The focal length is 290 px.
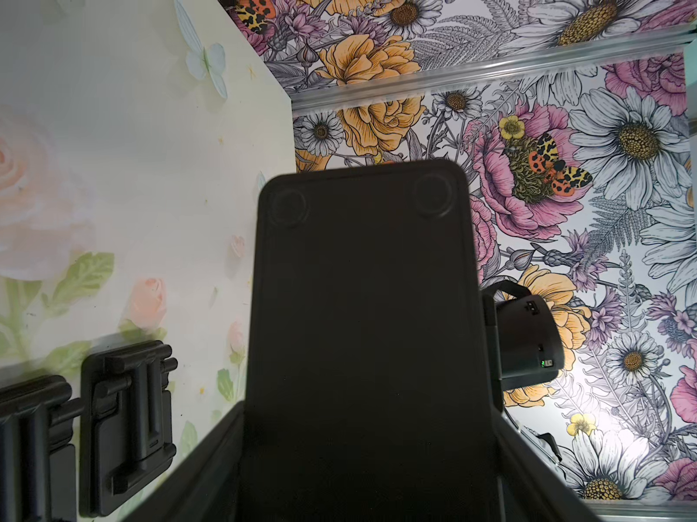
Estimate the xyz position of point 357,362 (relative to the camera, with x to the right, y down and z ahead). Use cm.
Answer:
(0.3, 2.6, 8.3)

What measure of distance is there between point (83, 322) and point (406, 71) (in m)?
0.746

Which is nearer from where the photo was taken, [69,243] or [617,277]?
[69,243]

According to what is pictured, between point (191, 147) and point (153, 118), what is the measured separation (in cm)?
5.9

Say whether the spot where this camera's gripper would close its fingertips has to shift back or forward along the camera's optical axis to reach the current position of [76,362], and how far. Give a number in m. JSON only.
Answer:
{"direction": "forward", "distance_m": 0.147}

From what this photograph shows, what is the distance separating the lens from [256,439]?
8.5 centimetres

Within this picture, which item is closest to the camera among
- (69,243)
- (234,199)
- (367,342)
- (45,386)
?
(367,342)

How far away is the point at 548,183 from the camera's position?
0.700m

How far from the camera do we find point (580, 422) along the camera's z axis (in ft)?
2.329

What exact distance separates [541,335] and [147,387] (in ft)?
1.102

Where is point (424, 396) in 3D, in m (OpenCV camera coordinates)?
(0.021, 0.035, 0.080)

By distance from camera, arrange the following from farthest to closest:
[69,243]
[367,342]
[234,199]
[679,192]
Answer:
1. [679,192]
2. [234,199]
3. [69,243]
4. [367,342]

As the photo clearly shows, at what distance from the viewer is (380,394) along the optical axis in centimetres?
8.1

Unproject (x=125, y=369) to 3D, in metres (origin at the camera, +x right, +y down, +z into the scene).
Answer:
(-0.182, 0.083, 0.256)

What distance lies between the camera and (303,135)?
2.638ft

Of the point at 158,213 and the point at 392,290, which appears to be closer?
the point at 392,290

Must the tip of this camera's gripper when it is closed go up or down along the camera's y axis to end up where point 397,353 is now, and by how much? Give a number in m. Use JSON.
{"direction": "up", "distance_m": 0.024}

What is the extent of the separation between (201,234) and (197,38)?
0.257 metres

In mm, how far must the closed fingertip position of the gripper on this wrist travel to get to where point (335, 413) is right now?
19

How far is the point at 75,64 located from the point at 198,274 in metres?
0.216

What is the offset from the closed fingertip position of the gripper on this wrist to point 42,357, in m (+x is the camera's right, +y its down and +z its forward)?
(-0.221, 0.016, 0.126)

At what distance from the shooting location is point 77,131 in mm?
252

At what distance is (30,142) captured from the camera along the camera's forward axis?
222 mm

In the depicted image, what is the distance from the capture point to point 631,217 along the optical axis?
670 mm

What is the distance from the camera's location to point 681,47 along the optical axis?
0.629 metres

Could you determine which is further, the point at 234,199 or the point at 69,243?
the point at 234,199

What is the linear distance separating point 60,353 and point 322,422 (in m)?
0.256
